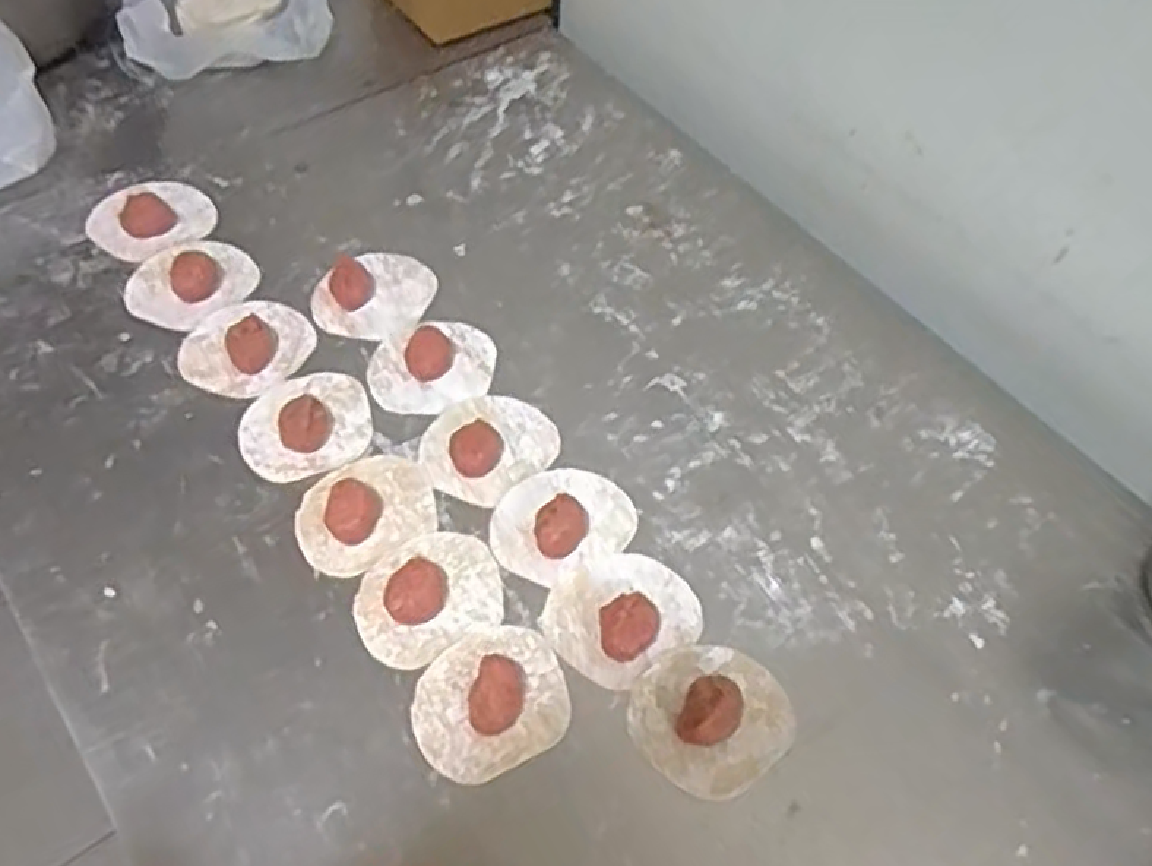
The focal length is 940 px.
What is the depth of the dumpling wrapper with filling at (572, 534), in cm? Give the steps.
Edges: (494, 556), (625, 491)
Actual span ~ 9.0 cm
Span in the image = sqrt((625 - 494)**2 + (556 - 491)**2) = 146 px
Depth = focal length * actual span / span in the image = 940 * 9.0 / 146 = 57.9 cm
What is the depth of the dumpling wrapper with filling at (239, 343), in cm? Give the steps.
Edges: (178, 350), (314, 350)
Actual span ~ 9.4 cm
Span in the image = 314 - 178 = 136 px
Depth = focal length * actual span / span in the image = 940 * 9.4 / 136 = 65.0 cm
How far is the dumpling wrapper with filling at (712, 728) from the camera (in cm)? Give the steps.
Edges: (654, 662), (766, 773)
Actual span ~ 8.6 cm
Span in the image = sqrt((766 - 654)**2 + (773 - 662)**2) = 158 px
Depth = focal length * actual span / span in the image = 940 * 8.6 / 158 = 51.2 cm
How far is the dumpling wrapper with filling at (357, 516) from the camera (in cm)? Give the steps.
Edges: (300, 551), (426, 474)
Actual span ~ 9.1 cm
Span in the image = sqrt((426 - 300)**2 + (551 - 474)**2) = 148 px
Depth = focal length * actual span / span in the image = 940 * 9.1 / 148 = 57.8 cm
